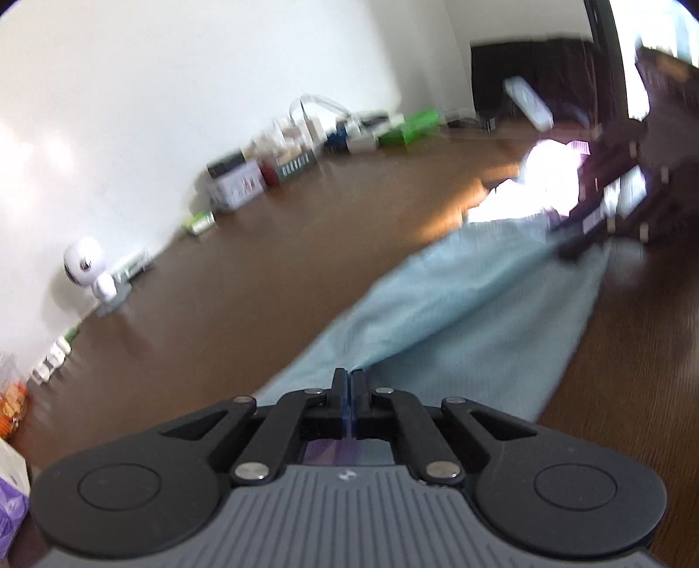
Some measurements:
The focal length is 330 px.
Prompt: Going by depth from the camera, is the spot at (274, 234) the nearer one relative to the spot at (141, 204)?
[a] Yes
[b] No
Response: a

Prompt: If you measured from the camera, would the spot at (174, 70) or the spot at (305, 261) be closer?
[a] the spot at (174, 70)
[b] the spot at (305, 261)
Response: b

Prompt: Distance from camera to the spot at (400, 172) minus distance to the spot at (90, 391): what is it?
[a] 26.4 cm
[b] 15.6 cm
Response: b

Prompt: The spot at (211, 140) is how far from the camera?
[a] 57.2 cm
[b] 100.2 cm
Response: a

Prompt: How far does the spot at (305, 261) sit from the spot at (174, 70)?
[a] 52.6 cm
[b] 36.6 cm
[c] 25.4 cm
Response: a

